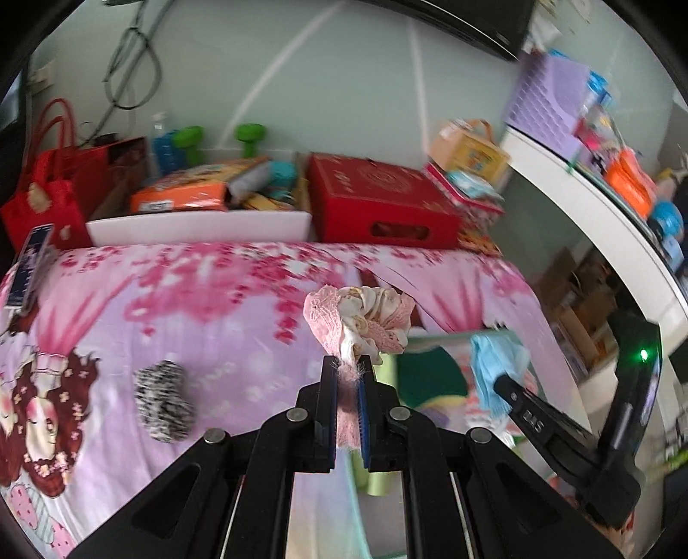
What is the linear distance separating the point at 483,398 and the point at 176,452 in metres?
0.305

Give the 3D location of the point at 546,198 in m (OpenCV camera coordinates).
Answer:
(0.954, -0.456, 0.905)

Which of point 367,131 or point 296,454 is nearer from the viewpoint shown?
point 296,454

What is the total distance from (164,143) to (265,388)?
58.4cm

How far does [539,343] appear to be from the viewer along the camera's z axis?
0.391 meters

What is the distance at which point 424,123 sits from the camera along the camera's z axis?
1.979 ft

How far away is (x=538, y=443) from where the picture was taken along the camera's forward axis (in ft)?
0.331

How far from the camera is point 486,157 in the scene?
598 millimetres

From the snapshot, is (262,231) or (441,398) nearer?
(441,398)

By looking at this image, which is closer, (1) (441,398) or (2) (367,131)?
(1) (441,398)

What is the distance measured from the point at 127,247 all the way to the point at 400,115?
700 mm

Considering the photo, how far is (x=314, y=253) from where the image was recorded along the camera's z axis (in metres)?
0.407

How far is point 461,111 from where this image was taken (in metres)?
0.570

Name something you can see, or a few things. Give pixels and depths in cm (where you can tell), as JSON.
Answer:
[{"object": "red box", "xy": [379, 202], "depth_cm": 48.9}, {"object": "pink lace scrunchie", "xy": [359, 320]}, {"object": "bed", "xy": [172, 301], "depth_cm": 28.5}, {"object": "speckled scrunchie", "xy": [162, 406], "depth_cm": 17.5}]

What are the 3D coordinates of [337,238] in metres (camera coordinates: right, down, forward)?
(-0.010, -0.111, 0.500)

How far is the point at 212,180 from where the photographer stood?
360 mm

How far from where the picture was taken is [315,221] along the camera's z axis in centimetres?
52.9

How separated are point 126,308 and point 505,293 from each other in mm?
634
